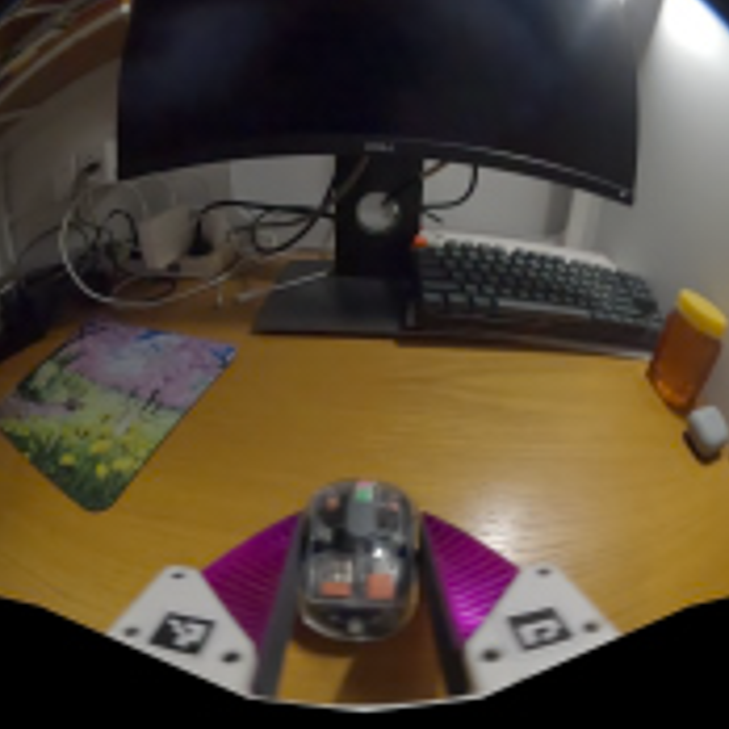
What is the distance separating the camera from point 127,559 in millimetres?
165

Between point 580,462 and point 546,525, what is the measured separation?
0.236ft

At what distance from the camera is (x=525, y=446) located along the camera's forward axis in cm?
26.0

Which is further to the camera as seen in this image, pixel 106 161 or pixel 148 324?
pixel 106 161

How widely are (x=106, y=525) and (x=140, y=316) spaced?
0.303m

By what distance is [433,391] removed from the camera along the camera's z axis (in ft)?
1.011

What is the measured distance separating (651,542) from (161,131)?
0.552m

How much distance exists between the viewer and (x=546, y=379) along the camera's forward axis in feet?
1.079

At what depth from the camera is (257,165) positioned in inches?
21.18

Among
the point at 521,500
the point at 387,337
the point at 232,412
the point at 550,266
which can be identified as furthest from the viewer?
the point at 550,266

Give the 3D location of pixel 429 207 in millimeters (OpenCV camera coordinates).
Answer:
(93, -227, 490)

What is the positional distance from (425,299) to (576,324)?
0.175 meters

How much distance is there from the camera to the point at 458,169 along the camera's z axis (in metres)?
0.548

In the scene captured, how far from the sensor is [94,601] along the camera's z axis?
0.134m

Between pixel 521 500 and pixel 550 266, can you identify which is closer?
pixel 521 500

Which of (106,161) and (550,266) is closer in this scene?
(550,266)

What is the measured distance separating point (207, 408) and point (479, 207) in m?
0.553

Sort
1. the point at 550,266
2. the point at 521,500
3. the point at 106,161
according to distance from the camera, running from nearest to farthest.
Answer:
1. the point at 521,500
2. the point at 550,266
3. the point at 106,161

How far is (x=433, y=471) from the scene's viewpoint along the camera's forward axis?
0.240m

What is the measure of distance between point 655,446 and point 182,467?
40.4cm

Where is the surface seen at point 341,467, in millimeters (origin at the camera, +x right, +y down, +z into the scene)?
(-16, 69, 241)

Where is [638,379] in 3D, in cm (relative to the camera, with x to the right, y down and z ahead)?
(31.9, 1.3, 33.8)

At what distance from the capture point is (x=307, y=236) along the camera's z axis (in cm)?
57.3
